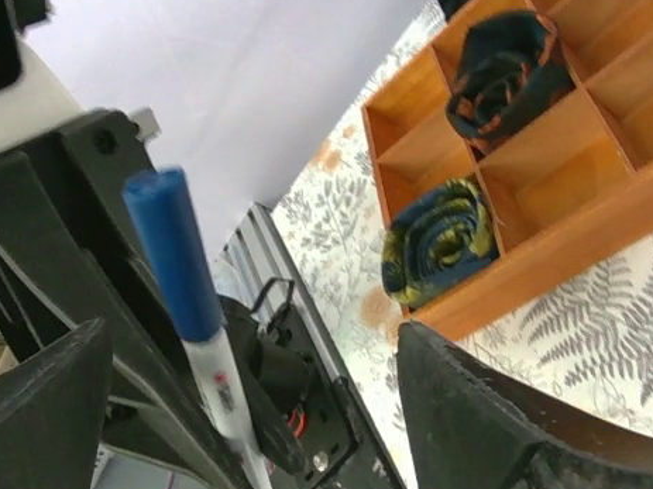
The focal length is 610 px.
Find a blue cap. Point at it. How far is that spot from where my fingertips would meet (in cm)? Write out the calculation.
Where the fingertips would meet: at (254, 329), depth ≈ 14.9 cm
Blue cap: at (158, 205), depth ≈ 10.9 cm
Ahead = object depth − fingertip depth = 10.9 − 14.9 = -4.0 cm
Right of the fingertips ≈ -1.7 cm
Down from the fingertips ≈ -2.7 cm
Total distance = √(ahead² + right² + down²) = √((-4.0)² + (-1.7)² + (-2.7)²) = 5.1 cm
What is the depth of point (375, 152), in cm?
54.8
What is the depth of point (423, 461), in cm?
12.3
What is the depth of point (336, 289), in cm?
59.4
